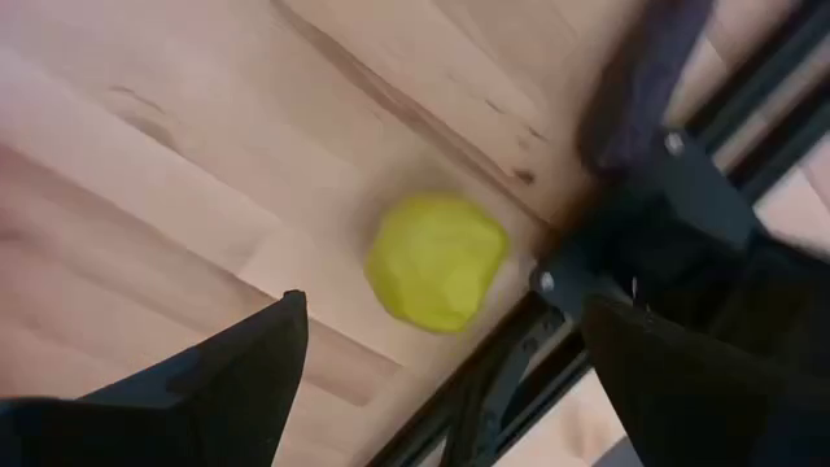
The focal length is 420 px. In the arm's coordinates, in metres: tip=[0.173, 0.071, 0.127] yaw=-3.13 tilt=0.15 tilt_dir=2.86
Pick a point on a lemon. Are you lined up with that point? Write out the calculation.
Lemon: pixel (437, 261)
Going straight down, the gripper lands at: (395, 170)
Error right in the image ≈ 0.015 m
Error up in the image ≈ -0.031 m
Image right, in the arm's axes = (cos(yaw), sin(yaw)) = (cos(-3.13), sin(-3.13)) = (-1.000, -0.012)
Image up, in the arm's axes = (-sin(yaw), cos(yaw)) = (0.012, -1.000)
Move = error right × image right + error up × image up = 0.015 × (-1.000, -0.012) + (-0.031) × (0.012, -1.000) = (-0.015, 0.031) m
Goal = tip + move = (0.173, 0.071) + (-0.015, 0.031) = (0.158, 0.102) m
Distance to move = √((-0.015)² + 0.031²) = 0.034 m
Lined up (within 0.02 m)? 0.034 ≥ 0.02, so no
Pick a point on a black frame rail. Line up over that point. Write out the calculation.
Black frame rail: pixel (486, 370)
Going straight down, the gripper lands at: (395, 170)
Error right in the image ≈ 0.059 m
Error up in the image ≈ -0.136 m
Image right, in the arm's axes = (cos(yaw), sin(yaw)) = (cos(-3.13), sin(-3.13)) = (-1.000, -0.012)
Image up, in the arm's axes = (-sin(yaw), cos(yaw)) = (0.012, -1.000)
Move = error right × image right + error up × image up = 0.059 × (-1.000, -0.012) + (-0.136) × (0.012, -1.000) = (-0.061, 0.135) m
Goal = tip + move = (0.173, 0.071) + (-0.061, 0.135) = (0.112, 0.206) m
Distance to move = √((-0.061)² + 0.135²) = 0.148 m
Lined up before moving (within 0.02 m)? 0.148 ≥ 0.02, so no
